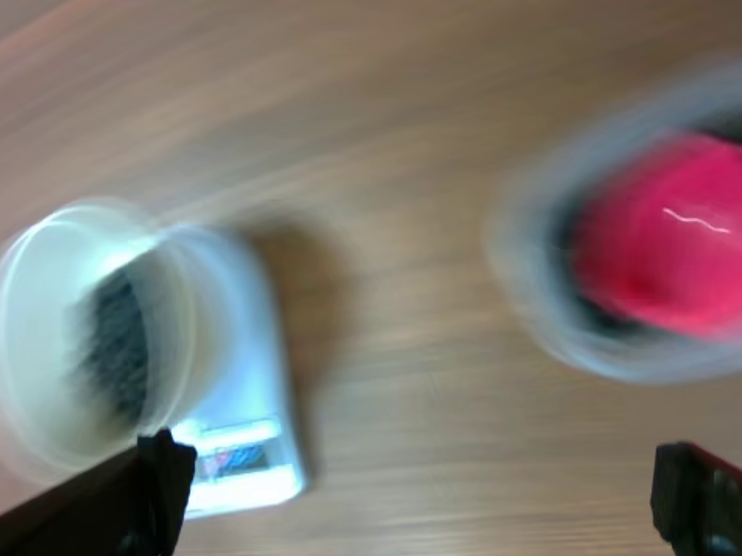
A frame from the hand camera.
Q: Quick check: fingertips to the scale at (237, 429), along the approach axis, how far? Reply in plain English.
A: Projected onto the approach axis, the distance from the fingertips to the scale at (237, 429) comes to 22.0 cm.
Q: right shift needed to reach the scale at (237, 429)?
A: no
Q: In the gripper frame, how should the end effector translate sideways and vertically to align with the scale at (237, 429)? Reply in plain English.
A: To line the gripper up with the scale at (237, 429) in its own frame, it should move 13.8 cm to the left and 18.4 cm down.
